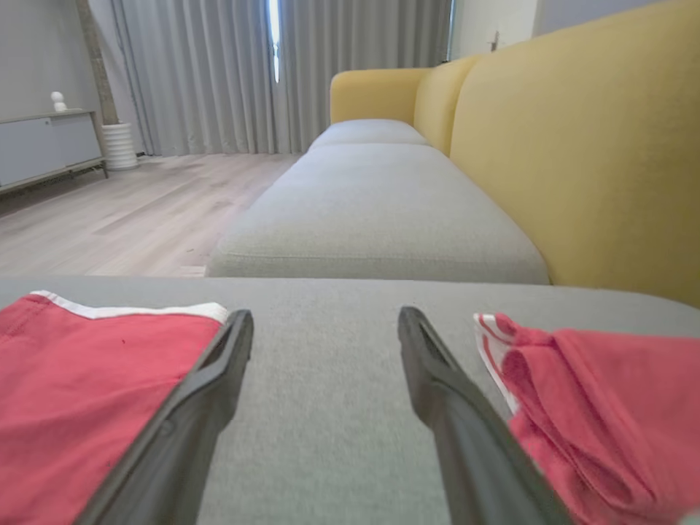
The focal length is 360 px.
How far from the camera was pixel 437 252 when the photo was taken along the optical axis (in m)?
0.561

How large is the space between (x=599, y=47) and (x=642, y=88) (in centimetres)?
15.3

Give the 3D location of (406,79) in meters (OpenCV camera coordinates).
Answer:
(0.364, -1.193, 2.483)

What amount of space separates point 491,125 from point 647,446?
972mm

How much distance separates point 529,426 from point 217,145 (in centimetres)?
385.8

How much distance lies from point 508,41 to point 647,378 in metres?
1.978

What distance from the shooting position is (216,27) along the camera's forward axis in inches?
124.94

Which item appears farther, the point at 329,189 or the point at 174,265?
the point at 174,265

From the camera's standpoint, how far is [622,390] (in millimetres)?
193

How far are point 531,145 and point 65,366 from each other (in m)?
0.791

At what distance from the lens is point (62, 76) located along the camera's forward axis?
8.511ft

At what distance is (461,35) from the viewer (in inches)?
106.63

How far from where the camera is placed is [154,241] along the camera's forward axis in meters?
1.500

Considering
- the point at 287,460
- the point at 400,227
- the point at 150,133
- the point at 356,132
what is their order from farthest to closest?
the point at 150,133 → the point at 356,132 → the point at 400,227 → the point at 287,460

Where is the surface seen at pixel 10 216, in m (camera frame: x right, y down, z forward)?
(-1.901, -0.264, 1.850)

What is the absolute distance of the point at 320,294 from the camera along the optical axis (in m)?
0.367

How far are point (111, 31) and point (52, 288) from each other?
3.879 m

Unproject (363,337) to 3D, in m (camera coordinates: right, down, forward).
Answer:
(0.011, 0.061, 0.293)

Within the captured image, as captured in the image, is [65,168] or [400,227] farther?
[65,168]

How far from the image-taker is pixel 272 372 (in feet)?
0.811

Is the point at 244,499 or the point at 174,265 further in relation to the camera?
the point at 174,265

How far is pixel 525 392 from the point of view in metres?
0.202

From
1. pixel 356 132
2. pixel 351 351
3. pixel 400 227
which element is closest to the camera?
pixel 351 351
